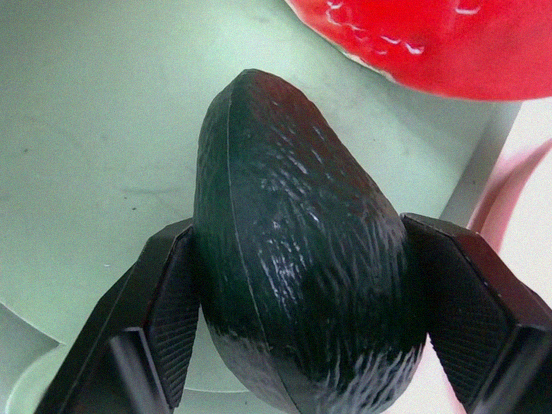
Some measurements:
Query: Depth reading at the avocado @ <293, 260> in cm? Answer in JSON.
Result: {"answer_cm": 6.2}
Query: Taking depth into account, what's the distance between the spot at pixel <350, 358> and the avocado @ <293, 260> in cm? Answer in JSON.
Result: {"answer_cm": 2.2}
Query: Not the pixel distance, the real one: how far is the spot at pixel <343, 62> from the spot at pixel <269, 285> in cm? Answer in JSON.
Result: {"answer_cm": 9.8}
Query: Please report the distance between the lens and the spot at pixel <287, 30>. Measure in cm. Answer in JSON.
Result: {"answer_cm": 12.0}
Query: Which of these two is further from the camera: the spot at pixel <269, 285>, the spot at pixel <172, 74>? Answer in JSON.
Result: {"answer": "spot at pixel <172, 74>"}
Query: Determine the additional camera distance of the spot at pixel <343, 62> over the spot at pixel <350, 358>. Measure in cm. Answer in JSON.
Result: {"answer_cm": 6.2}
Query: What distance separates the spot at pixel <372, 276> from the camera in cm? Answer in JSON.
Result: {"answer_cm": 6.5}
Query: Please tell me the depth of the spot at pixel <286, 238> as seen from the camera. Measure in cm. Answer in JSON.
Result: {"answer_cm": 6.3}
